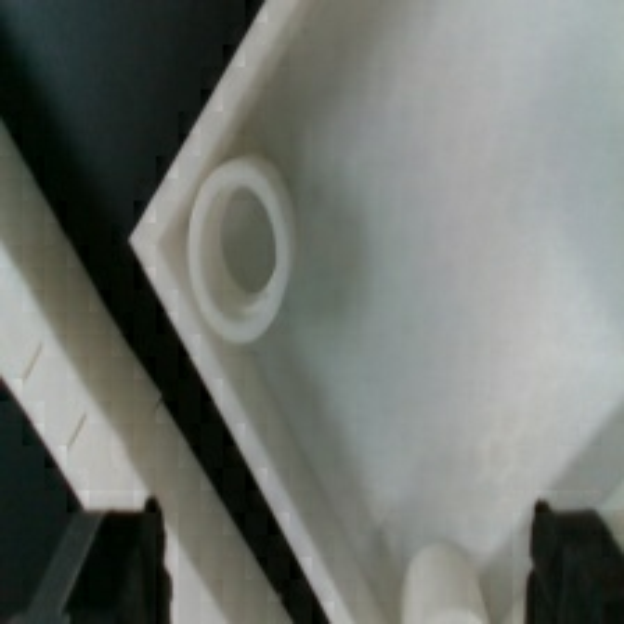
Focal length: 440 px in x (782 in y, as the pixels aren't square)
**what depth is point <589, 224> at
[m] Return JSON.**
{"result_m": 0.158}

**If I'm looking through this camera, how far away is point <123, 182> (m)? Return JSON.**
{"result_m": 0.172}

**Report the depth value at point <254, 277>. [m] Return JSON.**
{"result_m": 0.169}

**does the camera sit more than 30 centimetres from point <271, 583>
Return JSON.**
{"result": false}

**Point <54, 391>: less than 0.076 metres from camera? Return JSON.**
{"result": false}

